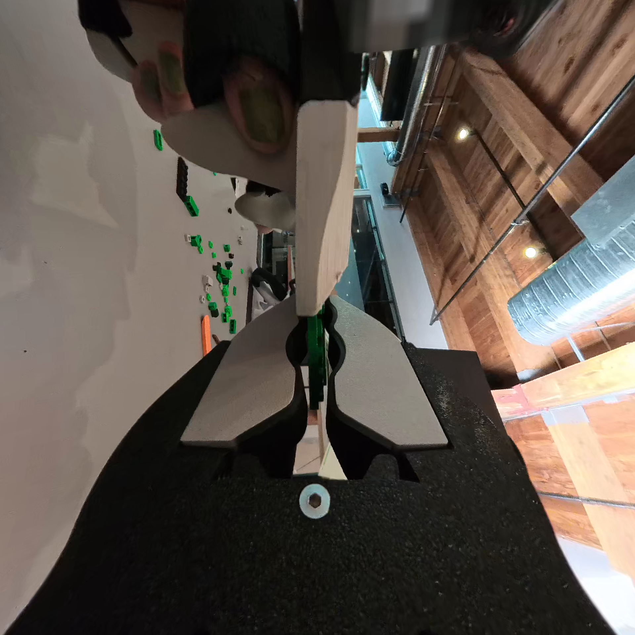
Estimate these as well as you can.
The spot at [624, 153] is how far from the camera in m? 2.1
What margin of depth does the spot at [503, 172] have over the spot at [506, 406] in m? 0.7
How far is the spot at [620, 66] from where the picture was taken in m? 2.1
Measure the straight-line distance from the spot at [187, 82] to the spot at [624, 153]. Give it in m. 3.5
Which object lies further away from the lens, the spot at [187, 82] or the spot at [6, 245]? spot at [6, 245]
How far is the spot at [6, 245] from the spot at [379, 430] in m? 0.2
the camera and the spot at [379, 430] less than 0.09 m apart? Yep
